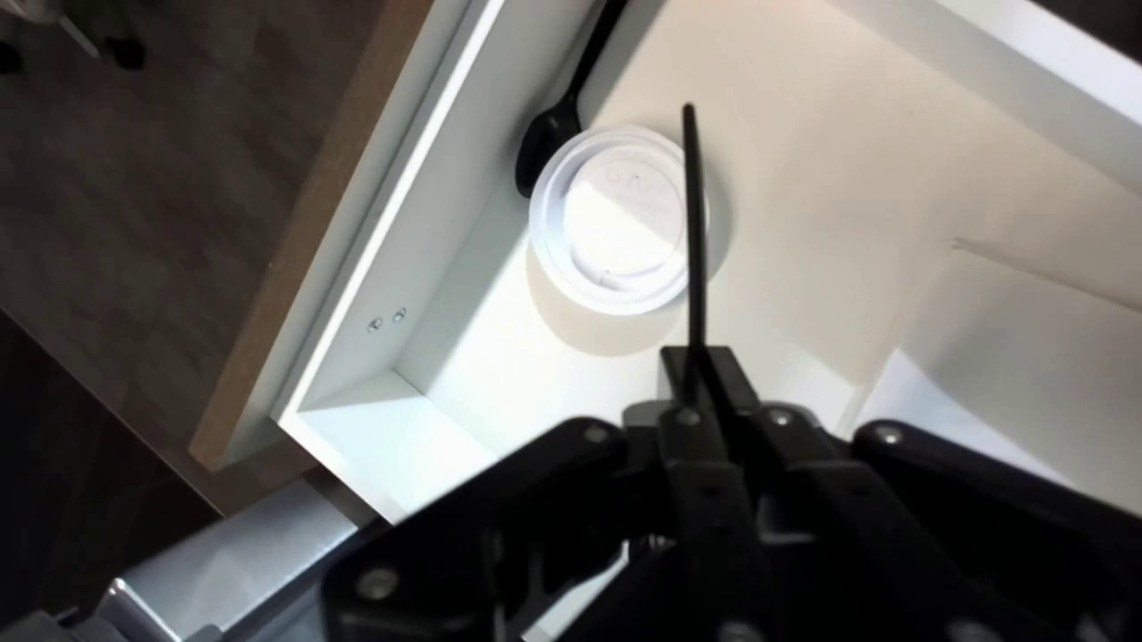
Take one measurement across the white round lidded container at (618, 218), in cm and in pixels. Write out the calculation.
True size ≈ 9.2 cm
Edges: (600, 129), (612, 314)
Size in pixels = √((612 − 600)² + (314 − 129)²) = 185 px
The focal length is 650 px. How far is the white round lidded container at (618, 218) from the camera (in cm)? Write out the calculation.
Distance from the camera = focal length × true size ÷ size in pixels = 650 × 9.2 ÷ 185 = 32.3 cm
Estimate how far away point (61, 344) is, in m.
1.717
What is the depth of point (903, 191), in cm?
29.1
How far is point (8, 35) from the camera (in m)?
1.534
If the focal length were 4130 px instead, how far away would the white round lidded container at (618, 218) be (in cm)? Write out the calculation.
Distance from the camera = focal length × true size ÷ size in pixels = 4130 × 9.2 ÷ 185 = 205.4 cm
